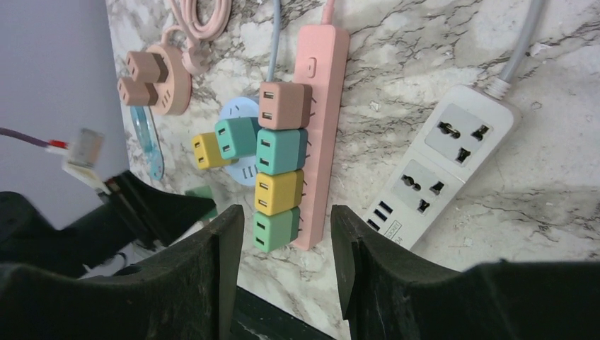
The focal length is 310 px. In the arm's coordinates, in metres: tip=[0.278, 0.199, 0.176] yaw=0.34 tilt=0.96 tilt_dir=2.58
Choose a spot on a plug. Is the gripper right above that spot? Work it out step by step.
Plug: pixel (278, 191)
Where the gripper would land: (401, 172)
Error right in the image ≈ -0.106 m
Error up in the image ≈ -0.026 m
Image right, in the arm's axes = (cos(yaw), sin(yaw)) = (cos(0.34), sin(0.34)) = (0.943, 0.333)
Image up, in the arm's axes = (-sin(yaw), cos(yaw)) = (-0.333, 0.943)
Move = error right · image right + error up · image up = -0.106 · (0.943, 0.333) + (-0.026) · (-0.333, 0.943) = (-0.091, -0.060) m
Goal = tip + move = (0.278, 0.199) + (-0.091, -0.060) = (0.187, 0.139) m
Length of the move = √((-0.091)² + (-0.060)²) = 0.109 m
Lined up (within 0.02 m)? 0.109 ≥ 0.02, so no
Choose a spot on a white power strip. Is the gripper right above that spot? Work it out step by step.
White power strip: pixel (471, 122)
Where the gripper would land: (401, 172)
Error right in the image ≈ 0.048 m
Error up in the image ≈ 0.040 m
Image right, in the arm's axes = (cos(yaw), sin(yaw)) = (cos(0.34), sin(0.34)) = (0.943, 0.333)
Image up, in the arm's axes = (-sin(yaw), cos(yaw)) = (-0.333, 0.943)
Move = error right · image right + error up · image up = 0.048 · (0.943, 0.333) + 0.040 · (-0.333, 0.943) = (0.032, 0.054) m
Goal = tip + move = (0.278, 0.199) + (0.032, 0.054) = (0.310, 0.253) m
Length of the move = √(0.032² + 0.054²) = 0.063 m
Lined up (within 0.02 m)? 0.063 ≥ 0.02, so no
